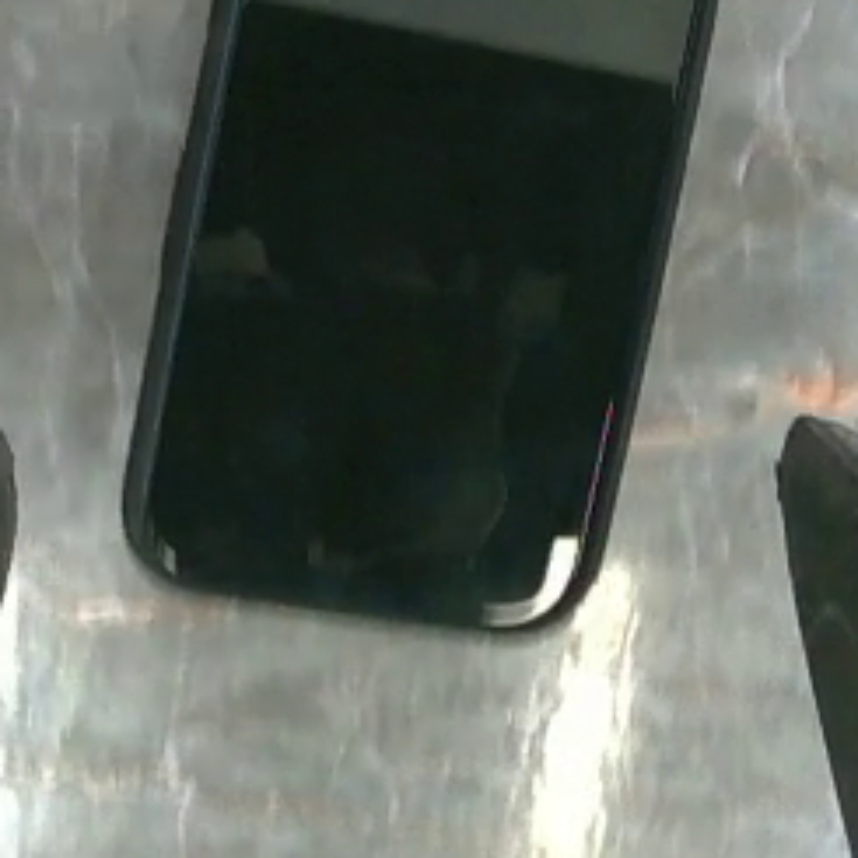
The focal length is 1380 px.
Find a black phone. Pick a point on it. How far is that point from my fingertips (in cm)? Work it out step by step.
Where the fingertips would meet: at (397, 453), depth ~ 14.9 cm
Black phone: at (429, 187), depth ~ 21.3 cm
Ahead = object depth - fingertip depth = 21.3 - 14.9 = 6.4 cm
Right of the fingertips ~ 0.4 cm
Down from the fingertips ~ -3.3 cm
Distance = sqrt(ahead**2 + right**2 + down**2) = sqrt(6.4**2 + 0.4**2 + (-3.3)**2) = 7.2 cm
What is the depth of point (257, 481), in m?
0.213
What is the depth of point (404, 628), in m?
0.223
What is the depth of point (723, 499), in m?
0.231
